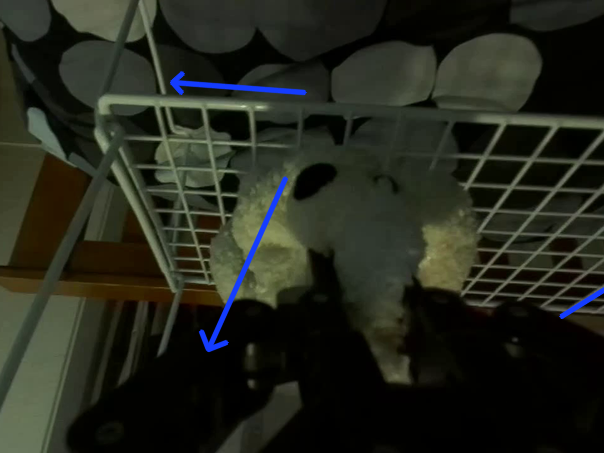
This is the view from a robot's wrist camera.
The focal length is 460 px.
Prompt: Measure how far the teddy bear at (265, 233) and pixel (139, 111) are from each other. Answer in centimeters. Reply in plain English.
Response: Pixel (139, 111) lies at a distance from the teddy bear at (265, 233) of about 37.0 cm.

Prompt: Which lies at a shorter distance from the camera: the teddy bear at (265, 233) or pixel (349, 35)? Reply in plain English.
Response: Of the teddy bear at (265, 233) and pixel (349, 35), the one in front from the camera's view is the teddy bear at (265, 233).

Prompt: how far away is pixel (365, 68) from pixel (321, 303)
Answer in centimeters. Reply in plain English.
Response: Straight-line distance, pixel (321, 303) to pixel (365, 68): 32.9 cm.

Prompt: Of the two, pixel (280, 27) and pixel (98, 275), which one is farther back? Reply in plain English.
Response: In this photo, of pixel (280, 27) and pixel (98, 275), the more distant one is pixel (98, 275).

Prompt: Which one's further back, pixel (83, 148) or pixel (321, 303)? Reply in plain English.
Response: When pixel (83, 148) and pixel (321, 303) are compared by camera distance, the farther is pixel (83, 148).

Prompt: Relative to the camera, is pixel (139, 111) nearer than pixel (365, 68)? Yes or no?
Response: no

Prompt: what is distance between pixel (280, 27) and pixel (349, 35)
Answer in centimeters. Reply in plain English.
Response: The distance of pixel (280, 27) from pixel (349, 35) is about 5.6 cm.

